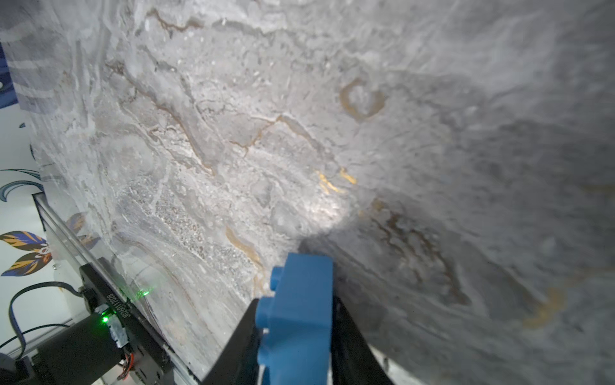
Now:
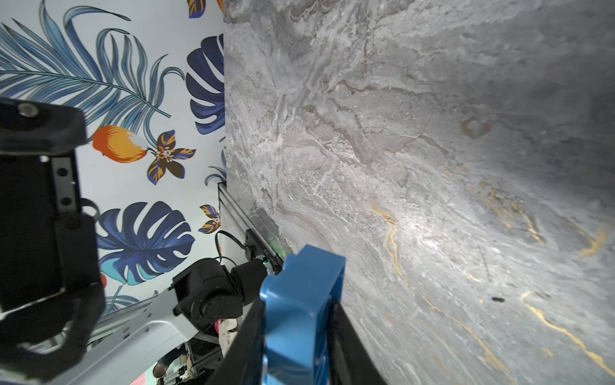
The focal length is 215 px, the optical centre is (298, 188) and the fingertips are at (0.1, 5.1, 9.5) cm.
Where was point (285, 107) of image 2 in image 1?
[84, 65]
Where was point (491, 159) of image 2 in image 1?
[388, 160]
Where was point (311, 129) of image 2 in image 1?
[127, 106]
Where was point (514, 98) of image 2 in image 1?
[423, 38]
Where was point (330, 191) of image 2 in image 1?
[171, 210]
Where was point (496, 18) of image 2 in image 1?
out of view
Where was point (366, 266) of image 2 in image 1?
[235, 322]
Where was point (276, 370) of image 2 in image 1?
out of view
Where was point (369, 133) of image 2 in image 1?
[206, 112]
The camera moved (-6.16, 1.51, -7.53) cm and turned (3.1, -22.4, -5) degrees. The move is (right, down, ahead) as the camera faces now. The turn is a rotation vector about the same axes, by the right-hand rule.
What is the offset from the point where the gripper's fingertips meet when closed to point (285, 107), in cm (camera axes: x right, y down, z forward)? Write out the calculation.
Match in image 1: (84, 65)
Lens distortion: small
Corrected for the turn = (84, 65) rotated by (-3.1, 22.4, 5) degrees = (219, 95)
Disparity in x = 219 - 285 = -66 px
Pixels from centre = 219 - 298 = -79 px
Depth = (focal length * move right - pixels from centre * move ahead) / disparity = (215 * (-6.16) - (-79) * (-7.53)) / (-66) = (-1324.4 - 594.87) / (-66) = -1919.27 / (-66) = 29.1 cm
Right of the camera ≈ -1.8 cm
Down from the camera ≈ -10.2 cm
From the fingertips = (right, down, depth) - fingertips = (-1.8, -10.2, 29.1) - (0.1, 5.1, 9.5) = (-1.9, -15.3, 19.6) cm
Between the fingers? no
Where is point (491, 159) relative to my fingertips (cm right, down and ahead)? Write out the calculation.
Match in image 1: (388, 160)
Lens distortion: small
Corrected for the turn = (388, 160) rotated by (-3.1, 22.4, 5) degrees = (515, 180)
Disparity in x = 515 - 491 = 24 px
Pixels from centre = 515 - 298 = 217 px
Depth = (focal length * move right - pixels from centre * move ahead) / disparity = (215 * (-6.16) - 217 * (-7.53)) / 24 = (-1324.4 - (-1634.01)) / 24 = 309.61 / 24 = 12.9 cm
Right of the camera = (x - centre x) * depth / focal length = (491 - 298) * 12.9 / 215 = 11.6 cm
Down from the camera = (y - centre y) * depth / focal length = (159 - 188) * 12.9 / 215 = -1.7 cm
From the fingertips = (right, down, depth) - fingertips = (11.6, -1.7, 12.9) - (0.1, 5.1, 9.5) = (11.5, -6.8, 3.4) cm
Between the fingers? no
